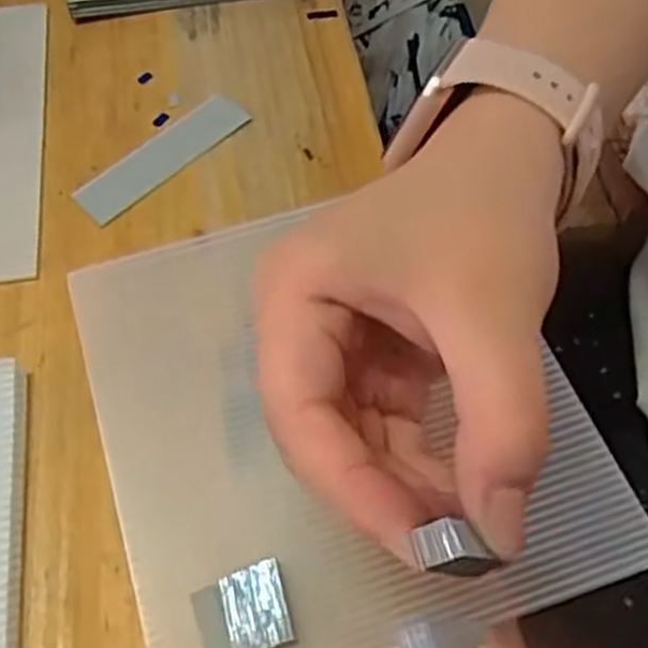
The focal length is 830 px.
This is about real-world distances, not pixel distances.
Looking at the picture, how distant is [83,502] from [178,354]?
0.06 m

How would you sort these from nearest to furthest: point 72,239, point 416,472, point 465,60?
1. point 416,472
2. point 465,60
3. point 72,239

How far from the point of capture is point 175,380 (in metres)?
0.29

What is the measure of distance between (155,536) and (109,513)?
0.02 meters

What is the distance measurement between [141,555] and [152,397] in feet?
0.17

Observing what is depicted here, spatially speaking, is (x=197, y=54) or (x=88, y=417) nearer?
(x=88, y=417)

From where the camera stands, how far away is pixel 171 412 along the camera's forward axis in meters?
0.29

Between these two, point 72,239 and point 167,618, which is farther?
point 72,239

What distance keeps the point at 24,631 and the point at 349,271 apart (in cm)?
15.3

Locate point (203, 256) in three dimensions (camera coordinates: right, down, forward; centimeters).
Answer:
(-4.7, -2.6, 31.7)

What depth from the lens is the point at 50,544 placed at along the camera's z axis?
27.1cm

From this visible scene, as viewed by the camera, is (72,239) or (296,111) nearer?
(72,239)

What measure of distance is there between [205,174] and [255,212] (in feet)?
0.10

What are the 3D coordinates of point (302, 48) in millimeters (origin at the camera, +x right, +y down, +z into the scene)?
(-10, -130, 378)

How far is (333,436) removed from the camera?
19.3 cm

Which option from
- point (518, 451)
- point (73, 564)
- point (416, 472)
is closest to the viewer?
point (518, 451)

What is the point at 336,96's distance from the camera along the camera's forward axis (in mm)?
363

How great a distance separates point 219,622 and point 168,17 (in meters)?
0.27

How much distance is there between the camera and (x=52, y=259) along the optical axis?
1.039 feet

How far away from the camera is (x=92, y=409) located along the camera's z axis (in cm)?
28.9

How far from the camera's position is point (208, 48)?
374 millimetres

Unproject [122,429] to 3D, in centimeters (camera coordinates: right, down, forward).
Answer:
(-6.8, 3.5, 28.1)

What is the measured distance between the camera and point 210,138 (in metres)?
0.35
